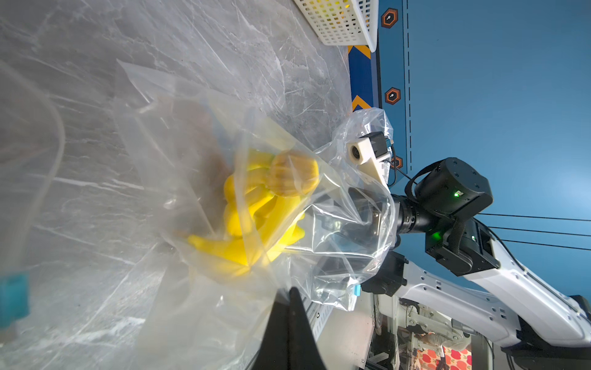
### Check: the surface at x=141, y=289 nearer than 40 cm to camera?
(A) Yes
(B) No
A

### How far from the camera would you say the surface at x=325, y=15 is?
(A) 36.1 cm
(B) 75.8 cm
A

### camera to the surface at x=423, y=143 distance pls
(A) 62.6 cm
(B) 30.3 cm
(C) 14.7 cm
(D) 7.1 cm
A

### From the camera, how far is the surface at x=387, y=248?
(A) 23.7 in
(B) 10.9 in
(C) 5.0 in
B

